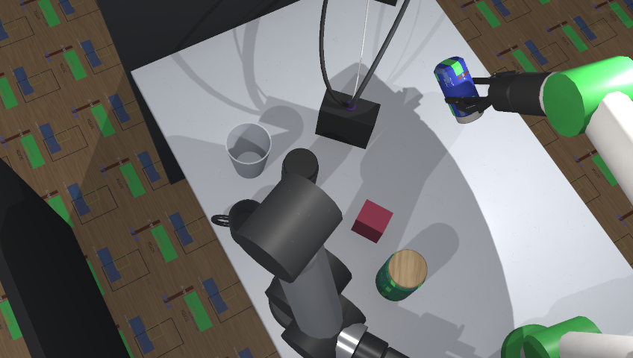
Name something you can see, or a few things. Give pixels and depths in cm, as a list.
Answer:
- jar (457, 86): 116.3 cm

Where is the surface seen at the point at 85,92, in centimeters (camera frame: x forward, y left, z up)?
(214.4, 80.6, 30.1)

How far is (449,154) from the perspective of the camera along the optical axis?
4.497 ft

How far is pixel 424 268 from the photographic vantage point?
3.719ft

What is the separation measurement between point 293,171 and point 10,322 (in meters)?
1.193

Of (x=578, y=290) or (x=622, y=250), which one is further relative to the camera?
(x=622, y=250)

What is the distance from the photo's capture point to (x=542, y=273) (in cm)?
129.0

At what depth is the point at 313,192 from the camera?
2.800 feet

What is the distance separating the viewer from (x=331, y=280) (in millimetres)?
990

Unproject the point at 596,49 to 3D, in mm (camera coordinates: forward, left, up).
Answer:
(2388, -1086, 503)

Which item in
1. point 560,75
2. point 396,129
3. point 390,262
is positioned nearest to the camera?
point 560,75

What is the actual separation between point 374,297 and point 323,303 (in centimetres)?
27.6

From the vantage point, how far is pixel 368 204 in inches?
48.45

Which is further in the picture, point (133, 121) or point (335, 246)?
point (133, 121)

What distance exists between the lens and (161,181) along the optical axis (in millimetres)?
2052

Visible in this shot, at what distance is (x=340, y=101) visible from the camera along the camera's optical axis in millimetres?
1228

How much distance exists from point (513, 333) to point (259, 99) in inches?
28.61

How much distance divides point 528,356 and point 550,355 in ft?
0.269
